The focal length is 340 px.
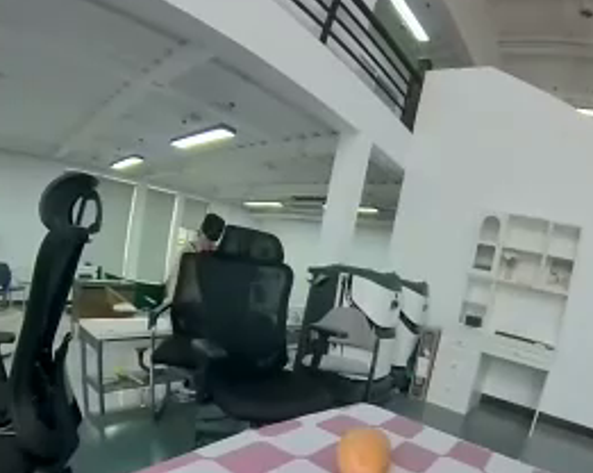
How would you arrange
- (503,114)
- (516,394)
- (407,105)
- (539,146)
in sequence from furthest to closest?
(407,105), (503,114), (539,146), (516,394)

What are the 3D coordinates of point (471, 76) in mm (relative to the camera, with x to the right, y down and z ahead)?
(1795, -1909, 3575)

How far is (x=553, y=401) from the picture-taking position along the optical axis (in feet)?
7.38

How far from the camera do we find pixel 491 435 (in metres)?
1.98

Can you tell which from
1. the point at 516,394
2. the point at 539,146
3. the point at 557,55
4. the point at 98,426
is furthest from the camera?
the point at 557,55

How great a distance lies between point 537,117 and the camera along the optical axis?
9.731 feet

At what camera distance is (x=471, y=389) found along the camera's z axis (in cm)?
240.7

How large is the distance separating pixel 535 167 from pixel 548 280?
1.13 meters

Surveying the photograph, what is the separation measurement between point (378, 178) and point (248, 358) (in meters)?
4.00

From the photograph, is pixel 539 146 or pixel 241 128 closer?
pixel 539 146

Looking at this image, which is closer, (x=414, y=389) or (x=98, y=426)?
(x=98, y=426)

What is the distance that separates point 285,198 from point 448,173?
118.01 inches

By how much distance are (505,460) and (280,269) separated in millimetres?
1513

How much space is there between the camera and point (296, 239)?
6.62 meters

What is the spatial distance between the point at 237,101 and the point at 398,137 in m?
1.72

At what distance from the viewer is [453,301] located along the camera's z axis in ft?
10.23

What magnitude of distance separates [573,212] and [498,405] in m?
2.04

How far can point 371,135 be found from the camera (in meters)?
3.43

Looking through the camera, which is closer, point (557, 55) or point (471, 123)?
point (471, 123)

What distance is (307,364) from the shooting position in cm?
207.1

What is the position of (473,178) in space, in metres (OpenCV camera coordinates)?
(1.737, -0.680, 3.283)

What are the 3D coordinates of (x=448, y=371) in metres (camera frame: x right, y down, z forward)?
(1.287, 1.118, 2.556)

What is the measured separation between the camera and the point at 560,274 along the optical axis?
8.166ft
